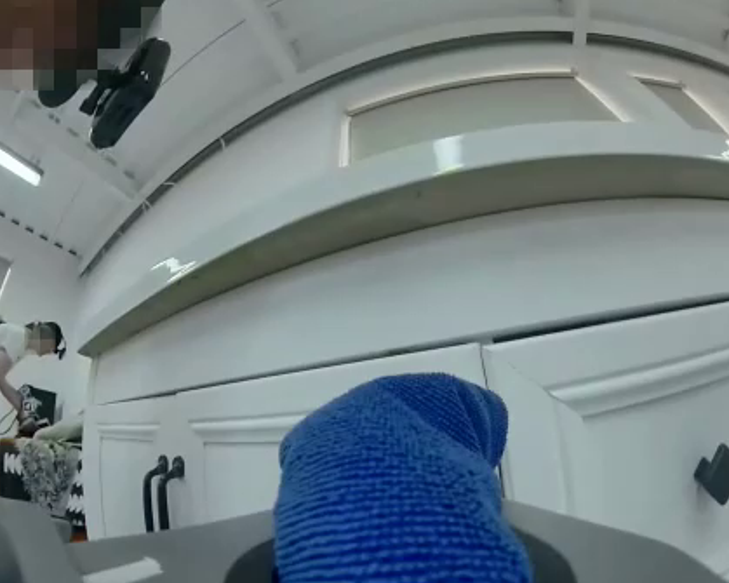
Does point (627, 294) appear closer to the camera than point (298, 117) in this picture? yes
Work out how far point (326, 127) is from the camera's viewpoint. approx. 1.45 metres
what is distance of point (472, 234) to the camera approx. 0.18 metres
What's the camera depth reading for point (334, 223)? approx. 0.20 metres
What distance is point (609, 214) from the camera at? approx. 0.15 metres
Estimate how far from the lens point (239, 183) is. approx. 1.55 metres
